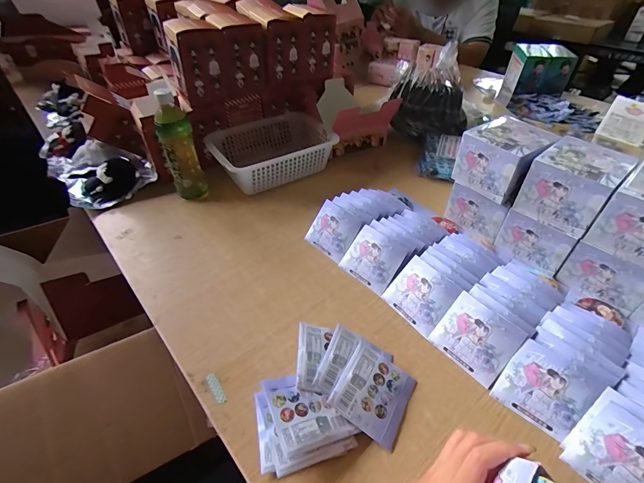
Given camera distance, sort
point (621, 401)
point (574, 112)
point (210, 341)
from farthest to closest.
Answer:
point (574, 112)
point (210, 341)
point (621, 401)

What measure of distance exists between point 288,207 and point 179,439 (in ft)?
1.517

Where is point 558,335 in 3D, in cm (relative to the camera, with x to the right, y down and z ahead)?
(29.9, 11.8, 42.8)

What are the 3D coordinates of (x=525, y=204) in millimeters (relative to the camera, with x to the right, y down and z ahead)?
(325, -60, 541)

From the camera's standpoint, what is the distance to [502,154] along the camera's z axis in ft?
1.722

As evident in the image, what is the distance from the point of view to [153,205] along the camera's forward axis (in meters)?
0.733

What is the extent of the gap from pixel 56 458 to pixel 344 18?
129.7cm

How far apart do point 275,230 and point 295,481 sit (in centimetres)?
40.6

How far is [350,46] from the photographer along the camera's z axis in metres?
1.153

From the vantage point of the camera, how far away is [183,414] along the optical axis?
0.580m

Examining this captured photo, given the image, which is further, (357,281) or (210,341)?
(357,281)

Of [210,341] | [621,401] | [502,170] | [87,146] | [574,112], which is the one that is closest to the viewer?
[621,401]

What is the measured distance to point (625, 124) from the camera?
0.877 m

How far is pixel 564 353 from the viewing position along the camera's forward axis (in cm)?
40.6

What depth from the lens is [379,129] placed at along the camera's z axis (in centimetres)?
82.7

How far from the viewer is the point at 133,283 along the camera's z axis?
56.5 cm

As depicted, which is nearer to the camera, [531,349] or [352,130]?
[531,349]

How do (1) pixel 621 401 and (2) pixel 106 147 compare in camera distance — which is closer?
(1) pixel 621 401

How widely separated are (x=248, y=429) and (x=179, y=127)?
20.31 inches

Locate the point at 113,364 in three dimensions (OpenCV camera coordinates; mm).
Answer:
(-355, 209, 577)

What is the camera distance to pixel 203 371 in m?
0.448

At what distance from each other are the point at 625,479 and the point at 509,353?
146mm

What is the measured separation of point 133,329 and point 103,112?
0.472 metres
